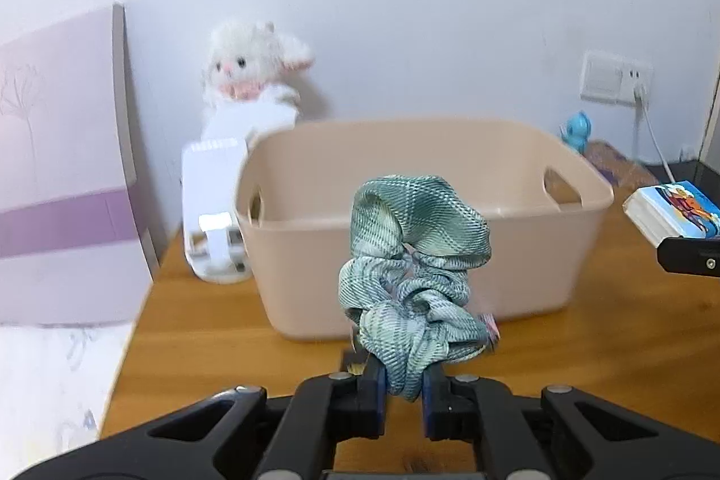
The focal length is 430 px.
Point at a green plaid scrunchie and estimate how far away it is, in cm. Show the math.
Position in the image: (413, 272)
Edge pixels: (337, 293), (467, 282)
Size in the image = √((467 - 337)² + (293 - 282)²) = 130 px
Physical size ≈ 4.9 cm
Distance from the camera = focal length × physical size / size in the image = 430 × 4.9 / 130 = 16.2 cm
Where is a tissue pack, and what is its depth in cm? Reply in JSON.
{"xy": [677, 213], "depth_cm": 20.8}
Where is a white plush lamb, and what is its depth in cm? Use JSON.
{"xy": [254, 74], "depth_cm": 50.3}
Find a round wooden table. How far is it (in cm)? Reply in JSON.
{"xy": [660, 358], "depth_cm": 32.5}
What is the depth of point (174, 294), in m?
0.38
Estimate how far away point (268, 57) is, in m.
0.51
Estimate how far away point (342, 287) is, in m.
0.15
